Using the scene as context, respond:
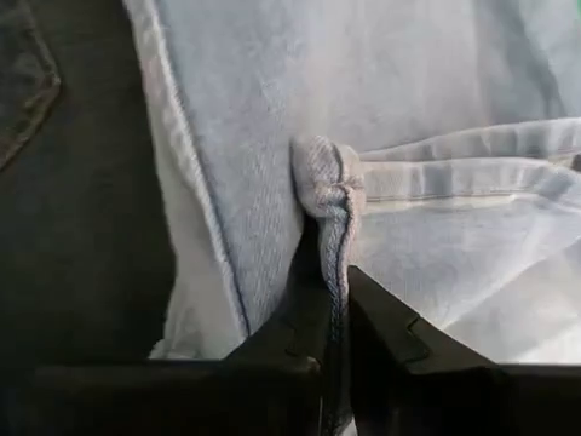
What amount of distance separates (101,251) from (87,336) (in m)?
0.045

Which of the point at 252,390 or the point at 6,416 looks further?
the point at 6,416

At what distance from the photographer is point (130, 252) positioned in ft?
0.612

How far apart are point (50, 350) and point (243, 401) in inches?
8.09

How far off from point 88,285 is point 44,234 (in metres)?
0.032

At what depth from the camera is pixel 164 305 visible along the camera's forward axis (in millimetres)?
192

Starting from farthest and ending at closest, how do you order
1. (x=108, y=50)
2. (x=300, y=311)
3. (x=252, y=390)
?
(x=108, y=50)
(x=300, y=311)
(x=252, y=390)

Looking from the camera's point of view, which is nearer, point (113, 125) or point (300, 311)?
point (300, 311)

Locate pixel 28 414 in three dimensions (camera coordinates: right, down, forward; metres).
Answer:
(-0.025, 0.019, 0.037)

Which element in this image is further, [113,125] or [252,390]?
[113,125]

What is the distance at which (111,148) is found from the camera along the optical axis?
0.174 m

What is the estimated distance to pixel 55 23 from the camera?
158mm

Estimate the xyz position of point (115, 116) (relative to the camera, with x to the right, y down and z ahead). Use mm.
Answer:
(-76, -44, 170)

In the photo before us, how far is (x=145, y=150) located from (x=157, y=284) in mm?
64

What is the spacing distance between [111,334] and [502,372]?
0.650 ft

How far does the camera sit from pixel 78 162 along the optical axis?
0.175m

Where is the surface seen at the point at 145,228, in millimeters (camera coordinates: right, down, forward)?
(-68, 5, 184)

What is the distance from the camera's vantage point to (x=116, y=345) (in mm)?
196

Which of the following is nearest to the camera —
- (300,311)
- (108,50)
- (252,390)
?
(252,390)

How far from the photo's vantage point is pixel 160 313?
0.193 m

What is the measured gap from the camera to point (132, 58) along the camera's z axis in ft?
0.543

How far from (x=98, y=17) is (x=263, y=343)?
0.522 feet

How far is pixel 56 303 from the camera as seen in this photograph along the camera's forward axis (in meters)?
0.191
